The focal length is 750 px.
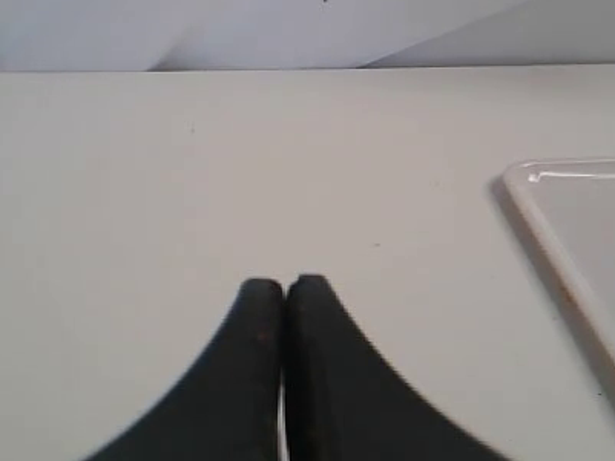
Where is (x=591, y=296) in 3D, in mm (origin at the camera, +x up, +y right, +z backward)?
(-34, 149, -411)

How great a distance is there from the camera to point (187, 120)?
58.2 cm

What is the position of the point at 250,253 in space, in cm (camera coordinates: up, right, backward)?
(-1.3, -3.3, -44.3)

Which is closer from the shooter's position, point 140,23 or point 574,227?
point 574,227

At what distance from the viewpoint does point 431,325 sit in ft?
1.292

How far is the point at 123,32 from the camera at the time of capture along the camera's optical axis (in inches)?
25.32

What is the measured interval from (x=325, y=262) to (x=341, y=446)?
1.194 ft

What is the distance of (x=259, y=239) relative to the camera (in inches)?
17.86

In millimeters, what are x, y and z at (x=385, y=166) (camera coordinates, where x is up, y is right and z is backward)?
(45, 54, -522)

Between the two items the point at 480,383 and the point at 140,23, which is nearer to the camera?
the point at 480,383

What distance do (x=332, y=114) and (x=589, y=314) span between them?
263mm

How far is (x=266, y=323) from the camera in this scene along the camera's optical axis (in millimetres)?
106

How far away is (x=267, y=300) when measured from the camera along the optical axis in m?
0.115

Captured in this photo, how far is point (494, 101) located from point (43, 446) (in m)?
0.424

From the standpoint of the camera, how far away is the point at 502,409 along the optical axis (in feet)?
1.148

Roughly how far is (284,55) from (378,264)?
0.981 ft

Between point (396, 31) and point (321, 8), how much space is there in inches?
2.81

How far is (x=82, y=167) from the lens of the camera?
1.717ft

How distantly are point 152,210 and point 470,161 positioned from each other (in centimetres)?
22.0

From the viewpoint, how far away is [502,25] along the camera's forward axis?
665mm

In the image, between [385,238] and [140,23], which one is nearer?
[385,238]
